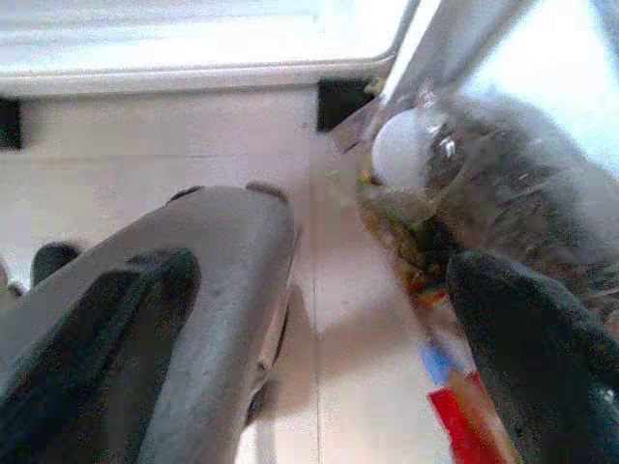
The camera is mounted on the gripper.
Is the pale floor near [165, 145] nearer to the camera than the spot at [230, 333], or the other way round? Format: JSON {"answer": "spot at [230, 333]"}
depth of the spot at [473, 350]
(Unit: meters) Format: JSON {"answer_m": 0.092}
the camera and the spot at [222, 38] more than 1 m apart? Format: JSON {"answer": false}
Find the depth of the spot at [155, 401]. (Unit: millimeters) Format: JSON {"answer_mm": 80}
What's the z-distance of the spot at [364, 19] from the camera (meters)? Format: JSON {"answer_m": 0.388}
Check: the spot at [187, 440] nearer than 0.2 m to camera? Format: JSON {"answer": true}
